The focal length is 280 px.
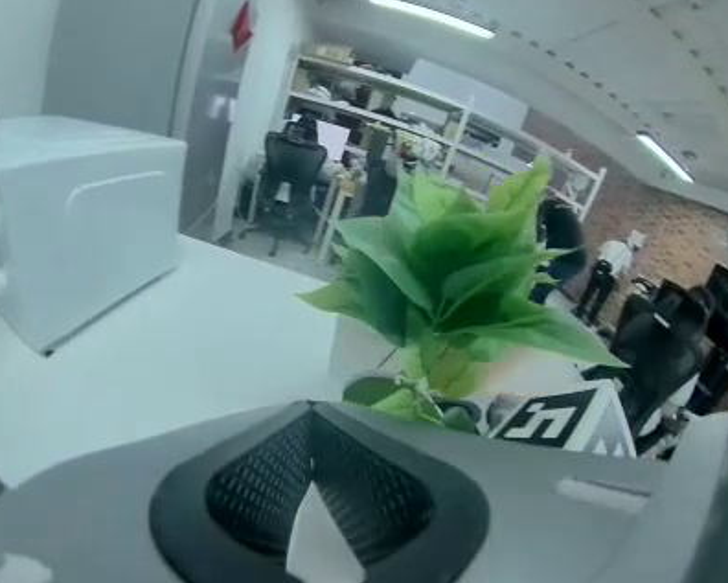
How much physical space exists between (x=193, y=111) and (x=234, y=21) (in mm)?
322

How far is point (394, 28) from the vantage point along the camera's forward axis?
2563mm

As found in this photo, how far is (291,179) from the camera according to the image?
2.073 meters

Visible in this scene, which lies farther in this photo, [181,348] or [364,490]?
[181,348]

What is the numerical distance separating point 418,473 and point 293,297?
52.5cm

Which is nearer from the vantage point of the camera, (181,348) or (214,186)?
(181,348)

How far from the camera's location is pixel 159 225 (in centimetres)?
37.5

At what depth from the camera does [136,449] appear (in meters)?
0.057

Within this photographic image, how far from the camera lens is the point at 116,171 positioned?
0.251 metres

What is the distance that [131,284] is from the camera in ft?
1.169

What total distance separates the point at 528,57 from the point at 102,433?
444.9 centimetres

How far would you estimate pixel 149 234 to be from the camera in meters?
0.360

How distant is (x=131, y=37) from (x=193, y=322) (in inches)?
28.95

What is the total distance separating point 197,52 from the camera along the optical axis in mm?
457

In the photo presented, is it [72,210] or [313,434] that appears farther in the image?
[72,210]

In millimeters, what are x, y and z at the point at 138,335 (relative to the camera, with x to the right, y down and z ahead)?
(-326, 72, 326)

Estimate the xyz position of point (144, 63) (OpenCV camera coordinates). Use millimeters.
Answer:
(-520, -566, 418)
